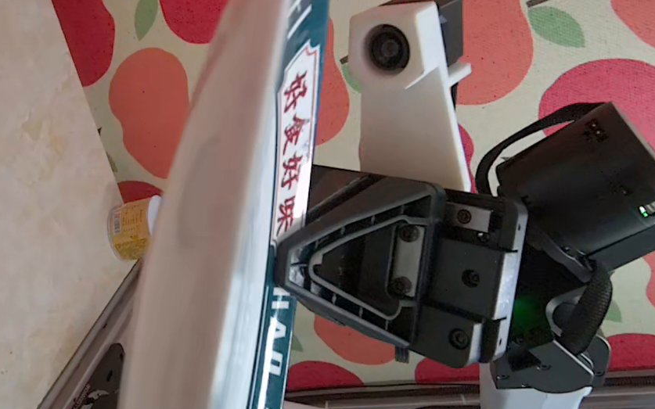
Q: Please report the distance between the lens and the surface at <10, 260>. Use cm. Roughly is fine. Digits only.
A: 46
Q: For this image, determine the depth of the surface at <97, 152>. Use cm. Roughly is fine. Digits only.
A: 66
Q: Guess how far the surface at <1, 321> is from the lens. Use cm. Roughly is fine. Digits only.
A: 43
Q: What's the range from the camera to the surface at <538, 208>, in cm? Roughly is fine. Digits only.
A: 31
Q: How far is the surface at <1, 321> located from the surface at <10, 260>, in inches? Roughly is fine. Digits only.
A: 2
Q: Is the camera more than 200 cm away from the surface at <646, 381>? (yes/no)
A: No.
